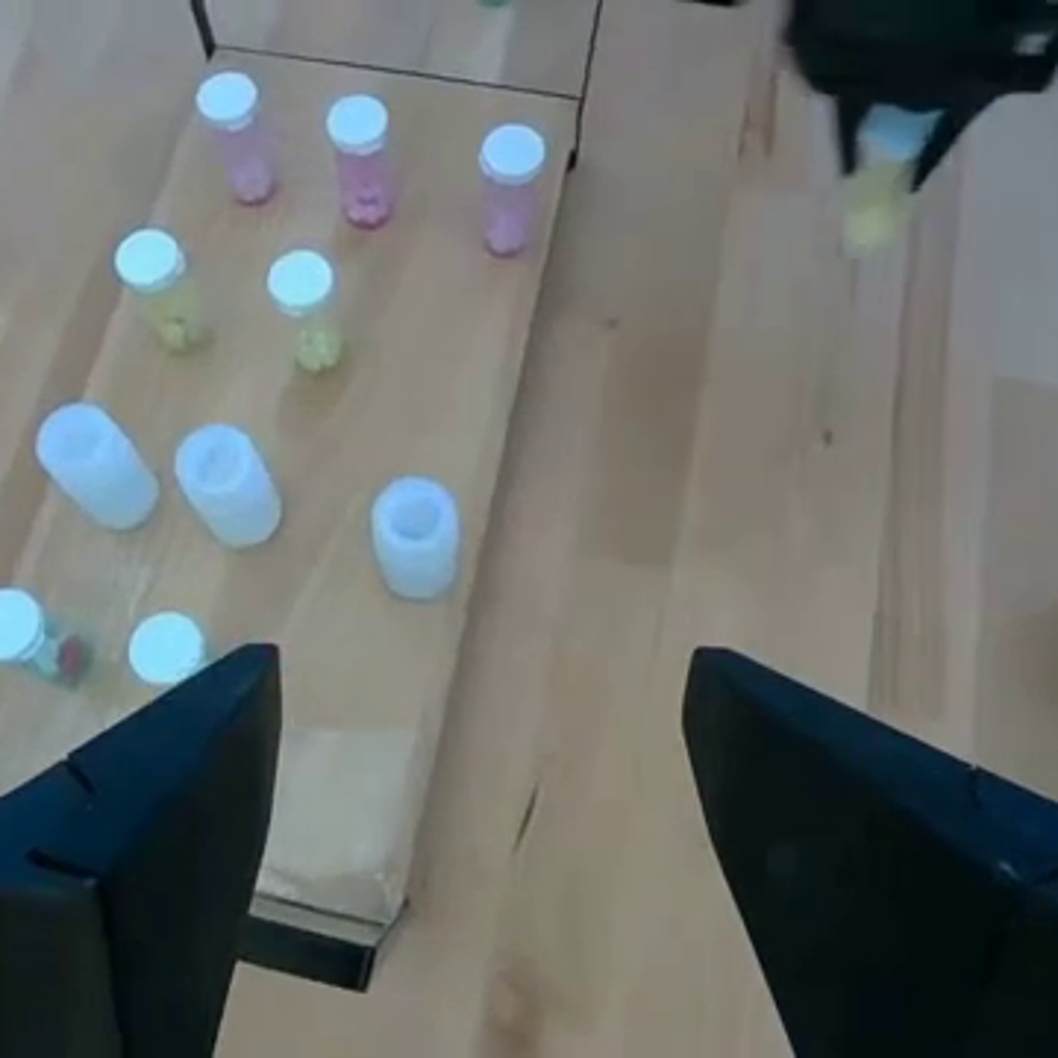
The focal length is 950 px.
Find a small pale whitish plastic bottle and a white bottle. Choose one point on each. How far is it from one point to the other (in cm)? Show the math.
Small pale whitish plastic bottle: pixel (148, 260), depth ≈ 39.3 cm
White bottle: pixel (89, 459), depth ≈ 36.7 cm
Offset across the image ≈ 8.6 cm
Depth offset = 39.3 − 36.7 = 2.6 cm
Straight-line distance = √(offset across the image² + depth offset²) = √(8.6² + 2.6²) = 9.0 cm
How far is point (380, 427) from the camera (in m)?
0.43
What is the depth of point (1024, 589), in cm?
44.1
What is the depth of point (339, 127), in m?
0.41
